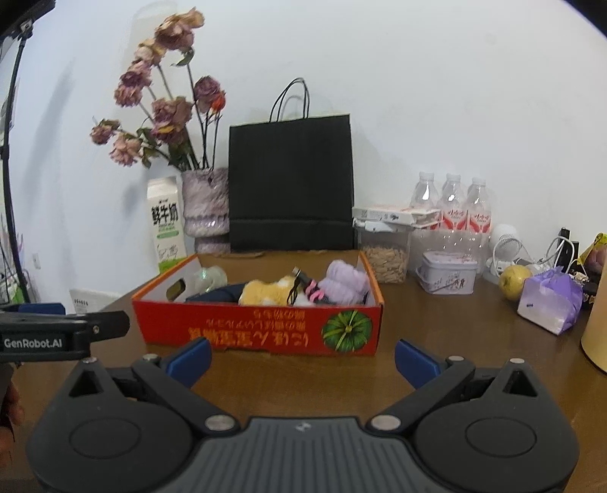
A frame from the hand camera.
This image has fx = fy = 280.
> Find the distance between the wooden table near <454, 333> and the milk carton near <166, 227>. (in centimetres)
I'd say 58.1 cm.
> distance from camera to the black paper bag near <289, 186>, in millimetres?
It's 516 mm away.
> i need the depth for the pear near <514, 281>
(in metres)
0.404 m or so.
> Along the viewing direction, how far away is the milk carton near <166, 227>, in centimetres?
Roughly 55.4 cm from the viewpoint.
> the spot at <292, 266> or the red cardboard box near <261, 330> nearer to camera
The red cardboard box near <261, 330>, I think.
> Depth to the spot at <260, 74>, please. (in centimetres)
Estimated at 54.1 cm.
